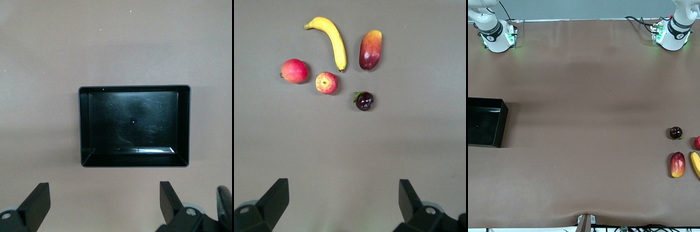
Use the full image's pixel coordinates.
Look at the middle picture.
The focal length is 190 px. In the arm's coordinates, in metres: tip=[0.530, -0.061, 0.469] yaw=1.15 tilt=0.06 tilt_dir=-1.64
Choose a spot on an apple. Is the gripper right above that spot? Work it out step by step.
Apple: at (327, 82)
Going straight down, the gripper lands at: (360, 120)
Gap right in the picture ≈ -0.097 m
Gap up in the picture ≈ 0.128 m
Picture right, in the arm's axes = (cos(yaw), sin(yaw)) = (cos(1.15), sin(1.15)) = (0.408, 0.913)
Picture up, in the arm's axes = (-sin(yaw), cos(yaw)) = (-0.913, 0.408)
Move = gap right × picture right + gap up × picture up = -0.097 × (0.408, 0.913) + 0.128 × (-0.913, 0.408) = (-0.156, -0.036) m
Target = tip + move = (0.530, -0.061) + (-0.156, -0.036) = (0.374, -0.097) m
Length of the move = √((-0.156)² + (-0.036)²) = 0.160 m
Lined up (within 0.02 m)? 0.160 ≥ 0.02, so no
